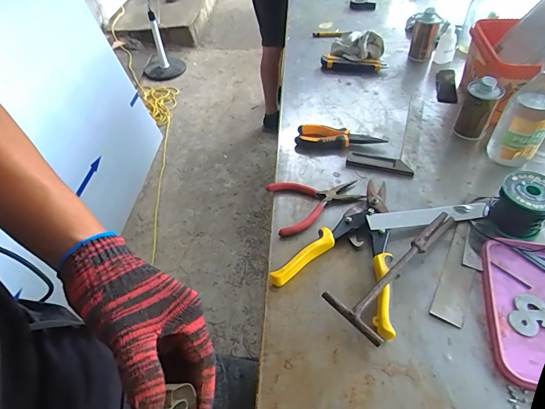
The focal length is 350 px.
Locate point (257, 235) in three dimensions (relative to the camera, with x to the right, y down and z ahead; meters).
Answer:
(-0.060, 0.126, 1.463)

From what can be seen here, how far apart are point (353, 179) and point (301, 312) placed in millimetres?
241

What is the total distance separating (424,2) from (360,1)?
0.205 m

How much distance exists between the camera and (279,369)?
0.393 meters

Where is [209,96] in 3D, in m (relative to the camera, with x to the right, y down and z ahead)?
(-0.401, -0.690, 2.236)

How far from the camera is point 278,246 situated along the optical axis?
50.2 centimetres

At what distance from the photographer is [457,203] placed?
0.524 meters

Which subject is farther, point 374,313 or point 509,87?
point 509,87

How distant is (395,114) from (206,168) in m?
1.222

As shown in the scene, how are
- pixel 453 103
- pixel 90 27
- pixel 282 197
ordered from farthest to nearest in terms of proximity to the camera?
1. pixel 90 27
2. pixel 453 103
3. pixel 282 197

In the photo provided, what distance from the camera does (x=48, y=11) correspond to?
1389mm

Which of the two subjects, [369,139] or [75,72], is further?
[75,72]

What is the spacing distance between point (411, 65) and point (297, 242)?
587 mm

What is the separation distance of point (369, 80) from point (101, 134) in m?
1.270

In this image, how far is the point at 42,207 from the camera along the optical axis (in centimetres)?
29.0

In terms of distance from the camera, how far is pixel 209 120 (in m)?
2.054

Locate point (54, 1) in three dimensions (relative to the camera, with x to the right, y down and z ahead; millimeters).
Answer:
(-851, -795, 1380)

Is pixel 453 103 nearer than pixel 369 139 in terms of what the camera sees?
No

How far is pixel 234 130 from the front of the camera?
2046 mm

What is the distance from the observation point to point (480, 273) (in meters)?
0.447

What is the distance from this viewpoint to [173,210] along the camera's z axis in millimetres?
1593

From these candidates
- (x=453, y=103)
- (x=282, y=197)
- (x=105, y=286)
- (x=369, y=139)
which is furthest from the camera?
(x=453, y=103)

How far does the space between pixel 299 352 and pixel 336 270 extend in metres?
0.118
